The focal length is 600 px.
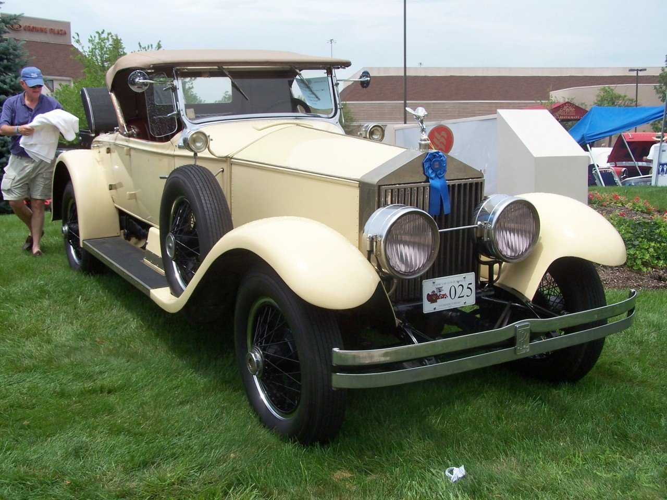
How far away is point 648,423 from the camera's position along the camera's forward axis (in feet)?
9.35

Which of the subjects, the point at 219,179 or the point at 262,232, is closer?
the point at 262,232

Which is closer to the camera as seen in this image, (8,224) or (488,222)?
(488,222)

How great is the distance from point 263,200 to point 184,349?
3.75 ft

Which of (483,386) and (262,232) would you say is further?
(483,386)

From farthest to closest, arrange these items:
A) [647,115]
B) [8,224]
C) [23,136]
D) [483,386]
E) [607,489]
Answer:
[647,115], [8,224], [23,136], [483,386], [607,489]

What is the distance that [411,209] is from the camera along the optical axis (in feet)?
8.26

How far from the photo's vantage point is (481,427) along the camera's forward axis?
2.84m

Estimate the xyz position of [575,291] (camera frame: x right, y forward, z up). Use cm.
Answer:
(126, 315, -22)

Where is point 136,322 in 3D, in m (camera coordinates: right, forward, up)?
(-1.40, 4.29, -0.51)

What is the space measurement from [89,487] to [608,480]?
2.05m

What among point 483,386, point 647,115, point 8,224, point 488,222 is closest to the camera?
point 488,222

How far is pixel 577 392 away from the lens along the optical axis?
3205 mm

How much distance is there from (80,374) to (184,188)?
4.00ft

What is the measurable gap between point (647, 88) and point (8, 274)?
51.9m

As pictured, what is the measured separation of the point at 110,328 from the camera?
13.7 feet

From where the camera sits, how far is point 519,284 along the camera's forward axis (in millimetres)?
2975

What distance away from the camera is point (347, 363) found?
7.73 ft

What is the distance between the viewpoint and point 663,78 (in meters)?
33.2

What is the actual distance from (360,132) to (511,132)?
271 cm

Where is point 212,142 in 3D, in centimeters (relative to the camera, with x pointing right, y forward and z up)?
(-77, 384, 69)

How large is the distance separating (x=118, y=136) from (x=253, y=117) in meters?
1.60

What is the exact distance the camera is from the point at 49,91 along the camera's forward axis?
19672 mm
